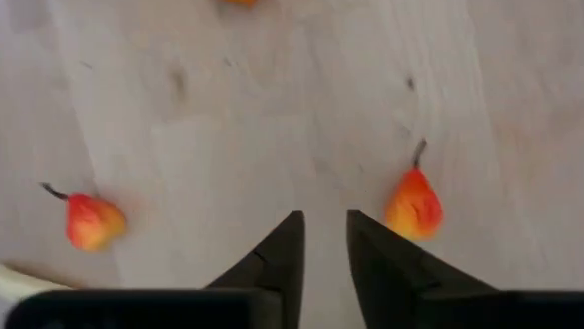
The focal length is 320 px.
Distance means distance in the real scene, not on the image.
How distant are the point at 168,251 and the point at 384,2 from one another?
19.0cm

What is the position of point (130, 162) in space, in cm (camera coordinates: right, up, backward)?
(-10.1, 0.1, -20.0)

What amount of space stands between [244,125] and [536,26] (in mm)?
156

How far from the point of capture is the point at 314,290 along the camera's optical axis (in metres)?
0.184

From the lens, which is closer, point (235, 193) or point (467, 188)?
point (467, 188)

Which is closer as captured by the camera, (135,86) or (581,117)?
(581,117)

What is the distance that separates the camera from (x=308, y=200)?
18.1cm

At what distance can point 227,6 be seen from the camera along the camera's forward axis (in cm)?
18.2

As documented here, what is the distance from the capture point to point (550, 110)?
15.5cm

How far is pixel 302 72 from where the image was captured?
17.7 centimetres

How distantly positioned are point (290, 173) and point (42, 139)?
169mm

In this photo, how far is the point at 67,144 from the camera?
0.683 feet

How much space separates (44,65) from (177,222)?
5.32 inches

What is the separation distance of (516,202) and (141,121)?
21.4cm

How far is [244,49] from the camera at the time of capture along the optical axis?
182mm

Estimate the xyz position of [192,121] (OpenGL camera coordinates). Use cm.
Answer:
(-5.9, 2.5, -19.1)

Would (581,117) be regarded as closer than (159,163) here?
Yes

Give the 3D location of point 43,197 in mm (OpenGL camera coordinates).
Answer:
(-168, -22, -214)

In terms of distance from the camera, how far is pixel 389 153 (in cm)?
17.1

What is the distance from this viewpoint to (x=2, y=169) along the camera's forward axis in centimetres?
21.9

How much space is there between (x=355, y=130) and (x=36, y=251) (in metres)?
0.229
